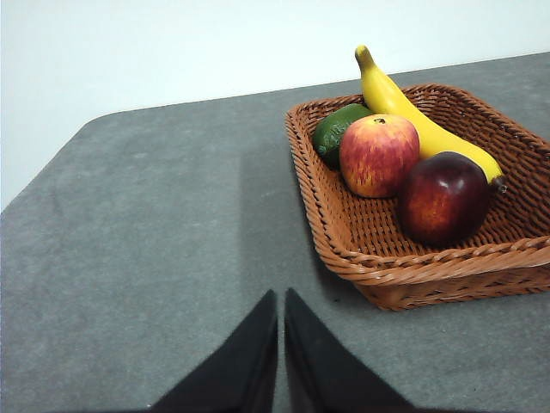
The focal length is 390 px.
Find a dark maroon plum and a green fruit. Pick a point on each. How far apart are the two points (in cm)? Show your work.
Dark maroon plum: pixel (443, 198), depth ≈ 26.5 cm
Green fruit: pixel (337, 131), depth ≈ 38.6 cm
Offset across the image ≈ 8.8 cm
Depth offset = 38.6 − 26.5 = 12.1 cm
Straight-line distance = √(offset across the image² + depth offset²) = √(8.8² + 12.1²) = 15.0 cm
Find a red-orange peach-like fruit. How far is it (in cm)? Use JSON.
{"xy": [378, 155], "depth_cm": 32.1}
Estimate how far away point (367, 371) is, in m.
0.077
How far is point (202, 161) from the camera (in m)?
0.491
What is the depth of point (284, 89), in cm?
71.7
